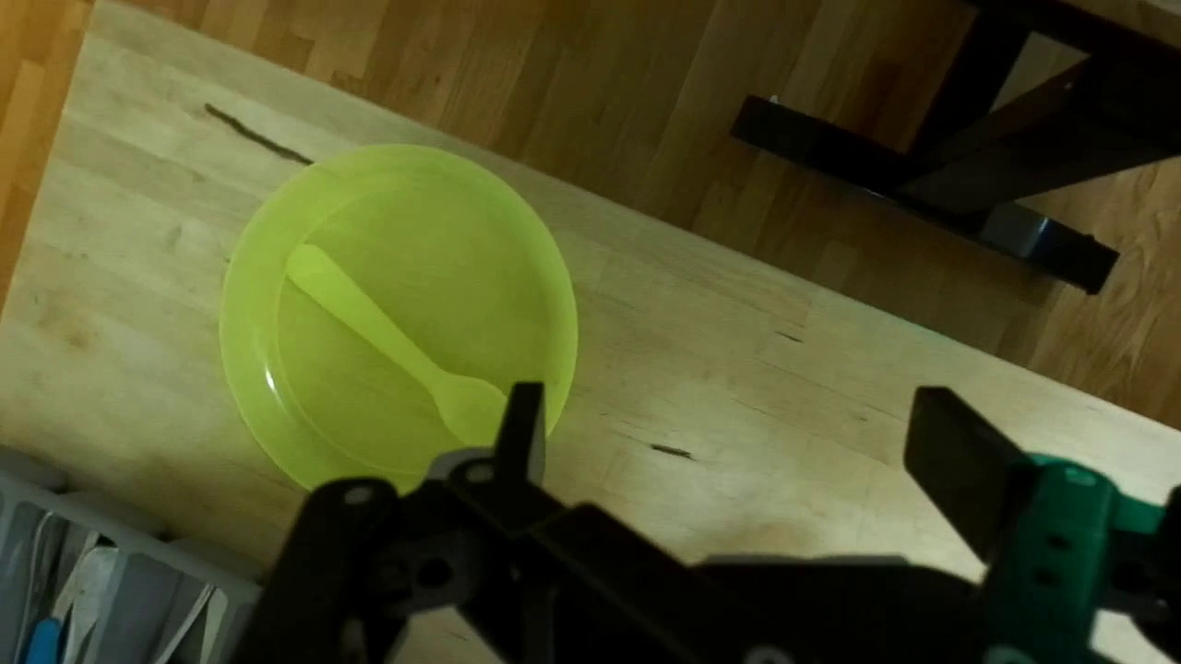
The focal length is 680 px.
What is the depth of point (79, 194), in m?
0.371
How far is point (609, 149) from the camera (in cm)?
123.4
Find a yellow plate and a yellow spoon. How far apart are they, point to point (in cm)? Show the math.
Yellow plate: pixel (428, 229), depth ≈ 34.9 cm
Yellow spoon: pixel (469, 399), depth ≈ 34.3 cm
Offset across the image ≈ 9.0 cm
Depth offset = 34.9 - 34.3 = 0.6 cm
Distance = sqrt(offset across the image^2 + depth offset^2) = sqrt(9.0^2 + 0.6^2) = 9.0 cm
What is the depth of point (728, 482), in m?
0.342
